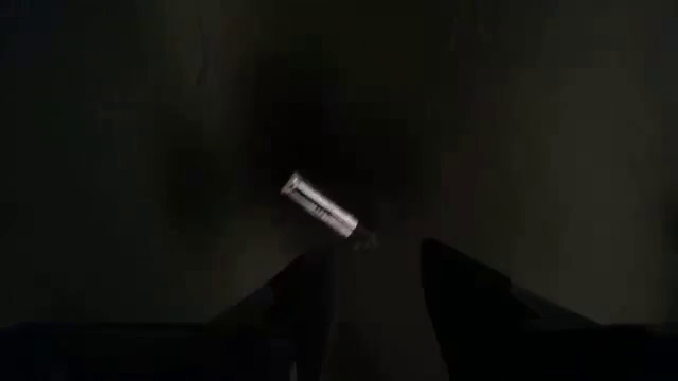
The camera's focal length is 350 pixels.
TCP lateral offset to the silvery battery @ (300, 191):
2.7 cm to the left.
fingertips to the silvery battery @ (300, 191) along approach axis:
2.8 cm.
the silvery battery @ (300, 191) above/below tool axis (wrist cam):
0.9 cm up.
